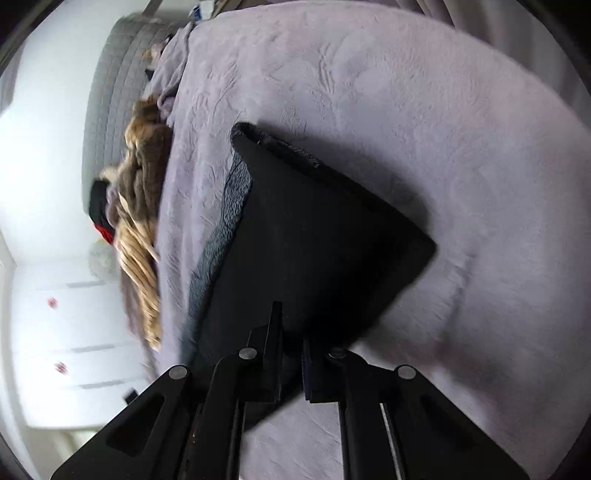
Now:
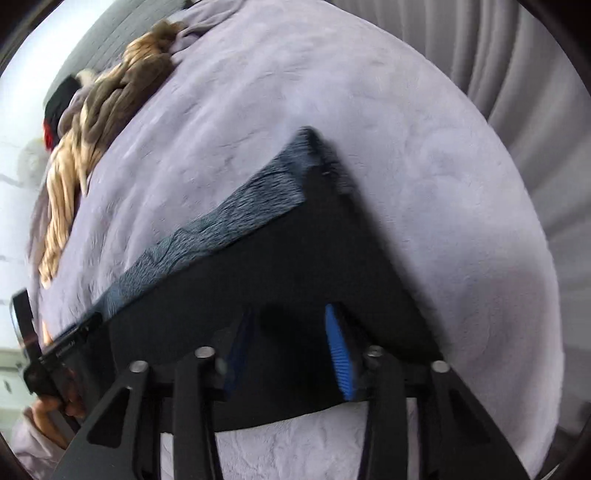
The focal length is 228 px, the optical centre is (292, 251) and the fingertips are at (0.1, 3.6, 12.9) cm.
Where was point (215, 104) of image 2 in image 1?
[203, 142]
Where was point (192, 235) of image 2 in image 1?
[212, 243]
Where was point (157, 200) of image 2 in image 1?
[198, 232]
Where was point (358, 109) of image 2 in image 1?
[277, 83]
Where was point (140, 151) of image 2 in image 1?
[175, 205]
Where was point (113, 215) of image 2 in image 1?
[179, 262]
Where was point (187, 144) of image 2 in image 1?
[198, 182]
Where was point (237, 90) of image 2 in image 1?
[209, 124]
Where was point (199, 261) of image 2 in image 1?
[223, 259]
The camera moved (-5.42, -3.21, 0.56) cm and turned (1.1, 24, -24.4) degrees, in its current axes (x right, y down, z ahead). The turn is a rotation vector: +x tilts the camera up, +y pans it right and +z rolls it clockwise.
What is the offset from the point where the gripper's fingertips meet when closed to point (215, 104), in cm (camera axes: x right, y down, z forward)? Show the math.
Match in image 1: (203, 142)
Lens distortion: too large to triangulate
Depth ≈ 17.5 cm
Right of the camera ≈ -7.3 cm
Down from the camera ≈ -14.0 cm
From the fingertips = (right, down, depth) - fingertips = (-7.3, -14.0, 17.5) - (0.1, 3.6, 12.9) = (-7.4, -17.6, 4.6) cm
Would closing now pinch that exact spot? no
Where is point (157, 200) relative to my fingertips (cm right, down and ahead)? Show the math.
Match in image 1: (198, 232)
Lens distortion: too large to triangulate
Depth ≈ 18.3 cm
Right of the camera ≈ -12.7 cm
Down from the camera ≈ -4.8 cm
From the fingertips = (right, down, depth) - fingertips = (-12.7, -4.8, 18.3) - (0.1, 3.6, 12.9) = (-12.8, -8.4, 5.4) cm
Would closing now pinch that exact spot? no
